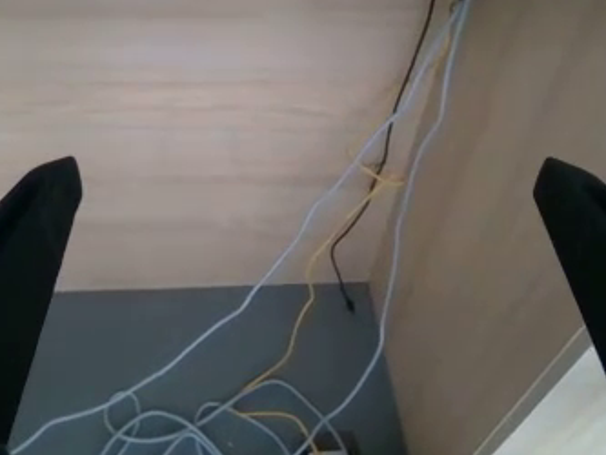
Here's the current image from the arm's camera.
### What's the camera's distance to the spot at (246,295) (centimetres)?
122.2 cm

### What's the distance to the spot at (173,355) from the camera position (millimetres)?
1138 mm

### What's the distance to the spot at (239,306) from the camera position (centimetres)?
120.3 cm

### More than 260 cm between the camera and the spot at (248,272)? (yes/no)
no

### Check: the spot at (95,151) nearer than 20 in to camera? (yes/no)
no

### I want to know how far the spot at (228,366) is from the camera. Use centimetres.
113.7 cm

